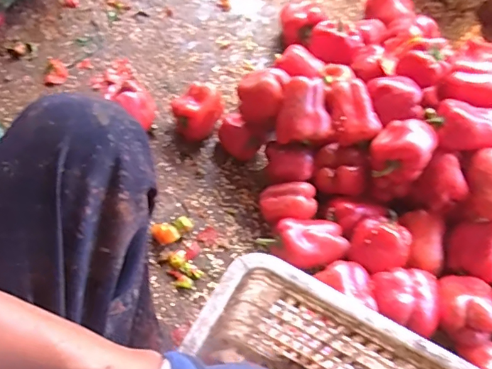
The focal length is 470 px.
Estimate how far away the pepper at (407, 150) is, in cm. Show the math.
Opposite edges: (369, 148), (436, 148)
True size ≈ 10.4 cm
Apparent size = 436 − 369 = 67 px
Depth = focal length × true size / apparent size = 470 × 10.4 / 67 = 73.0 cm
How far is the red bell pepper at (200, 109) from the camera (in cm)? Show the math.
Opposite edges: (197, 83), (197, 142)
True size ≈ 11.0 cm
Apparent size = 142 − 83 = 59 px
Depth = focal length × true size / apparent size = 470 × 11.0 / 59 = 87.6 cm
